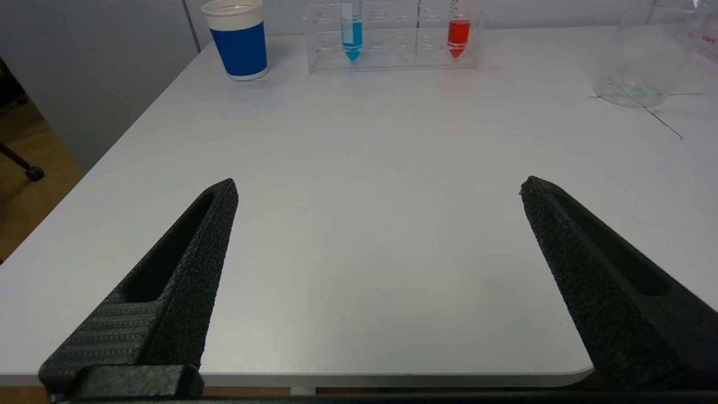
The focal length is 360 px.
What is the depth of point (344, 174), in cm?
34.7
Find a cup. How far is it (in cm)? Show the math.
Position in the image: (240, 39)
Edge pixels: (214, 41), (265, 37)
Size in pixels = sqrt((265 - 214)**2 + (41 - 37)**2) = 51 px
Real size ~ 6.7 cm
Depth = focal length * real size / size in pixels = 360 * 6.7 / 51 = 47.3 cm
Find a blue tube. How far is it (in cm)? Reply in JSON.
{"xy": [352, 31], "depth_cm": 49.2}
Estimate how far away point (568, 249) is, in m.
0.094
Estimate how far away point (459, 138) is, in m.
0.382
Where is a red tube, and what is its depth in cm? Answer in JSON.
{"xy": [459, 33], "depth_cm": 48.3}
